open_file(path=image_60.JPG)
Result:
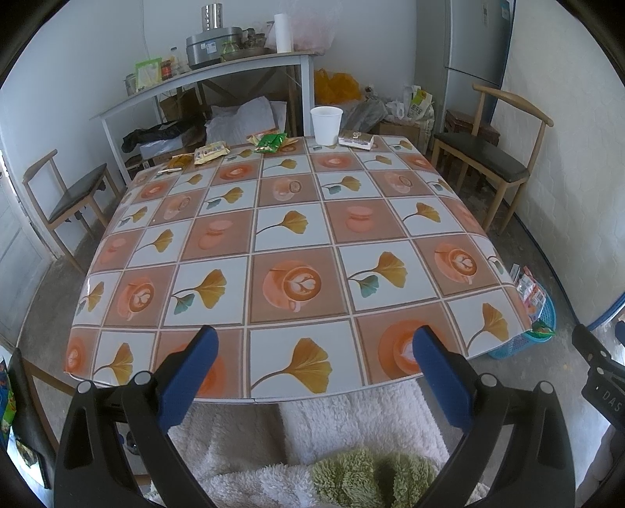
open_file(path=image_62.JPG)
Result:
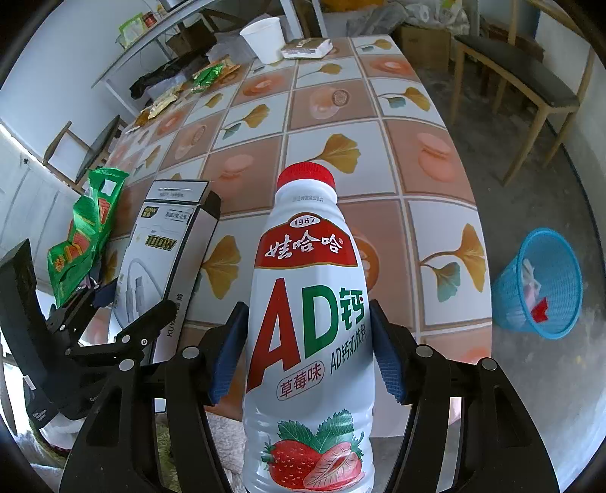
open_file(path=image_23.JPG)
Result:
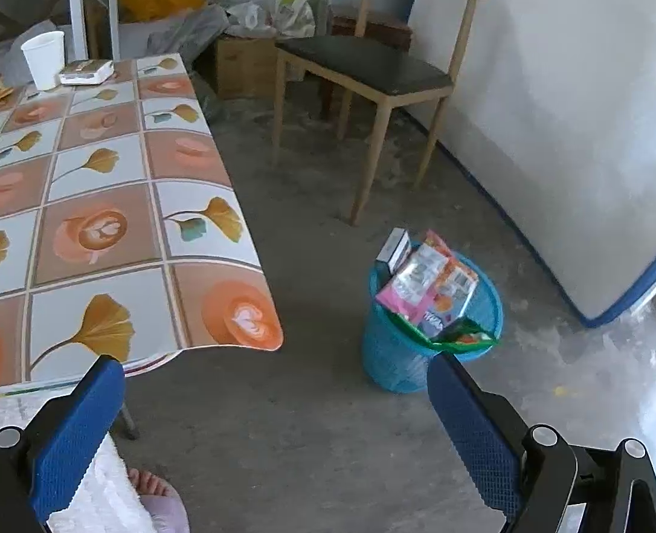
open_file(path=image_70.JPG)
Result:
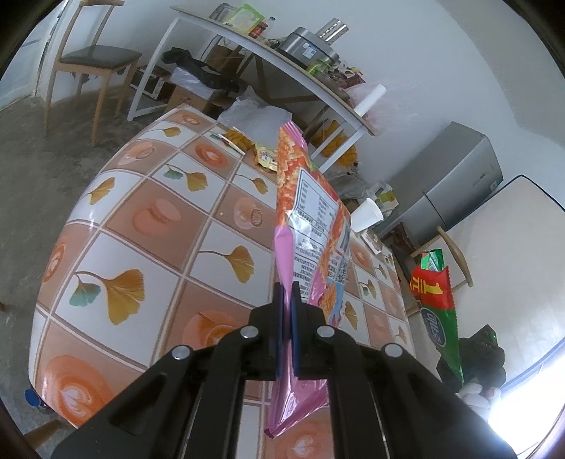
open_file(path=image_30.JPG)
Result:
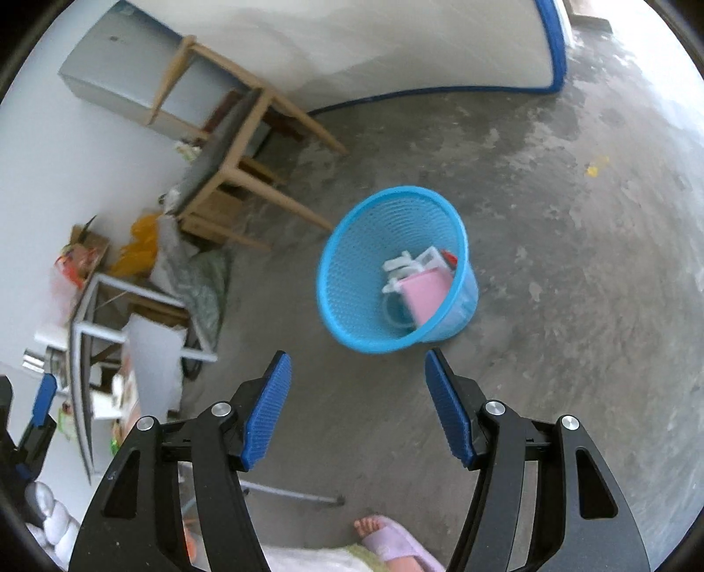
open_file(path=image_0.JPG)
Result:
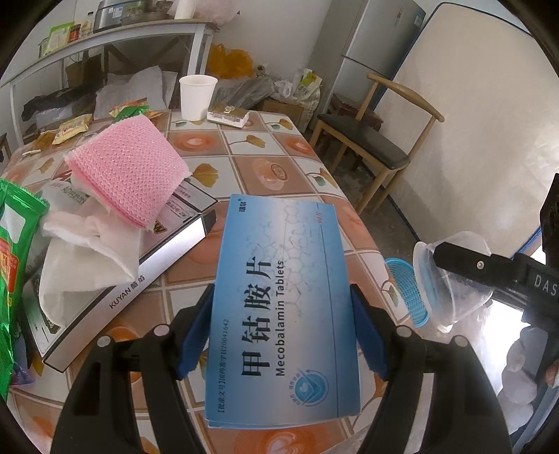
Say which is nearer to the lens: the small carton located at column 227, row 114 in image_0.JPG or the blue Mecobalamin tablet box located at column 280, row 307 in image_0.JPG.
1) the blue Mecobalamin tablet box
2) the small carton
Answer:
1)
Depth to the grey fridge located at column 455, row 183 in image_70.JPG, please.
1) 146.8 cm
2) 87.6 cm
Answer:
1)
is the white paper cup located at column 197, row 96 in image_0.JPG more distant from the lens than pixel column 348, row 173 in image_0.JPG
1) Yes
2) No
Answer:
2)
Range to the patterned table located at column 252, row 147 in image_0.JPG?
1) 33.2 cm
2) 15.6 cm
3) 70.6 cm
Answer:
1)
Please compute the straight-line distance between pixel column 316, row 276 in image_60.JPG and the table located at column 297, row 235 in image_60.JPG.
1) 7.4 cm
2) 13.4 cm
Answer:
1)
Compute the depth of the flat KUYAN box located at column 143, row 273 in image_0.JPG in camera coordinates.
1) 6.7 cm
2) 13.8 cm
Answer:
2)
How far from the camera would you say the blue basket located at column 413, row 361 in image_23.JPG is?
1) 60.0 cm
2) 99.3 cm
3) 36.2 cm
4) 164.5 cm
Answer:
1)
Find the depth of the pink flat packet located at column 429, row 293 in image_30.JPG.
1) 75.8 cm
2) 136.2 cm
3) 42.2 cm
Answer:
3)
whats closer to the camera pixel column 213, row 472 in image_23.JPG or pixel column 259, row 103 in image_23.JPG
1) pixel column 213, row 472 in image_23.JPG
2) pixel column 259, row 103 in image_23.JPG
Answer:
1)
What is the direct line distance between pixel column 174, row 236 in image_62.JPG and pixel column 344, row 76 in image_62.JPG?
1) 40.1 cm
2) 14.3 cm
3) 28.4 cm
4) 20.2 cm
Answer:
3)
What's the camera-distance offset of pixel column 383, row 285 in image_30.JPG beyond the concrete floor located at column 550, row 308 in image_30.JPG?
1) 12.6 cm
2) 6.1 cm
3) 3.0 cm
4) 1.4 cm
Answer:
1)
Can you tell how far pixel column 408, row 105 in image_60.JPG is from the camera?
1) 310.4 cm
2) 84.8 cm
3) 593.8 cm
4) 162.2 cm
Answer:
4)
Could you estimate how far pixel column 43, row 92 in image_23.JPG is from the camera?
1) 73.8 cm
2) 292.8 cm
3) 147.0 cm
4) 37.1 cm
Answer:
4)
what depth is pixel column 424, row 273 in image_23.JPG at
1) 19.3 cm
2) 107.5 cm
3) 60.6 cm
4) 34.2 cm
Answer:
3)
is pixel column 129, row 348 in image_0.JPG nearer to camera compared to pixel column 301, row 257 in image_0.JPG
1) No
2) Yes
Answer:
2)
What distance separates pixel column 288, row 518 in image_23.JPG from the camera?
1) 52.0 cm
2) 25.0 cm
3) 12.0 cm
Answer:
1)
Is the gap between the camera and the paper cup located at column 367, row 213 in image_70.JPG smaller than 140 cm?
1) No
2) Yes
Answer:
2)
